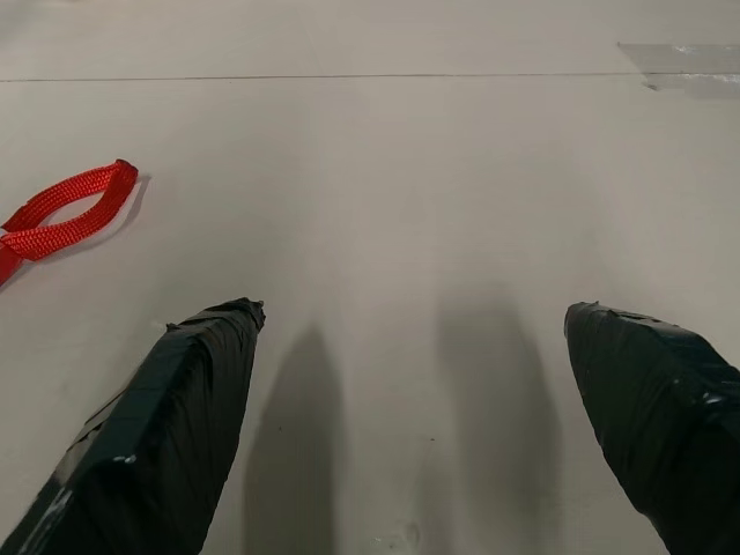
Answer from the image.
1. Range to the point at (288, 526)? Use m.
Roughly 0.096 m.
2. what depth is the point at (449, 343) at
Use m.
Somewhere near 0.126 m.
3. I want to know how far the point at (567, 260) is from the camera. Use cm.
It's roughly 14.8 cm from the lens.
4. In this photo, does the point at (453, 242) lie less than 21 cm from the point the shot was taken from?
Yes.
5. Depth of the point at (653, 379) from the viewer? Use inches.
2.7 in from the camera.
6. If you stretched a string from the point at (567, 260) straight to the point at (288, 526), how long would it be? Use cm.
About 11.3 cm, straight-line.
